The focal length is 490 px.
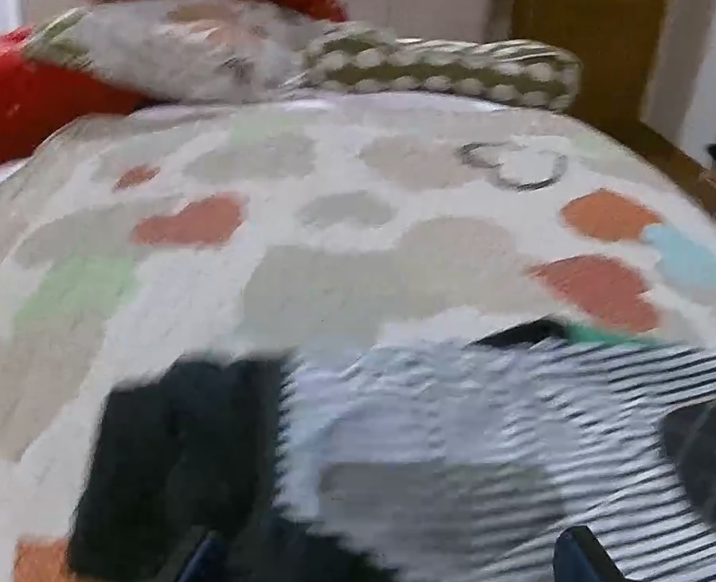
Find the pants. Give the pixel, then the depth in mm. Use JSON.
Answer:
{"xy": [554, 453], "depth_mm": 184}

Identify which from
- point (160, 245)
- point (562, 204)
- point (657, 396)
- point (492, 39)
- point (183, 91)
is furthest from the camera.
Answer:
point (492, 39)

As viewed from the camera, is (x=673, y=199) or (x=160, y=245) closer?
(x=160, y=245)

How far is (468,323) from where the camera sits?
272mm

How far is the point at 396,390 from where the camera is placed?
192 millimetres

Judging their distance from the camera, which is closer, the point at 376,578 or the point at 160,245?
the point at 376,578

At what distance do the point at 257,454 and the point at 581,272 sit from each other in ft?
0.842

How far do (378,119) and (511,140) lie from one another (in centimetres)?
15.9

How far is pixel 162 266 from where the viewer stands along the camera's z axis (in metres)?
0.317

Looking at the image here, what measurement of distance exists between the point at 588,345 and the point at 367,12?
207.1 centimetres

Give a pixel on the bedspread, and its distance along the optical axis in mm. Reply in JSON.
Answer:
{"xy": [314, 262], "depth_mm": 318}

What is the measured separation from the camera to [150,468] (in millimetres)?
151

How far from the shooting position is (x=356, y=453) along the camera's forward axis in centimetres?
17.3

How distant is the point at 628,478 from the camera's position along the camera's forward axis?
174mm

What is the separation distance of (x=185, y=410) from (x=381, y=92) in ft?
2.061

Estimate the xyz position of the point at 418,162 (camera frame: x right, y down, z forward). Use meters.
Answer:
(0.056, -0.125, 0.460)

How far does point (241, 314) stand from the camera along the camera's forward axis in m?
0.274

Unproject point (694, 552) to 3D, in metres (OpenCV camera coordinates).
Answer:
(0.137, 0.099, 0.142)

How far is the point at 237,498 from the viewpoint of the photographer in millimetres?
154
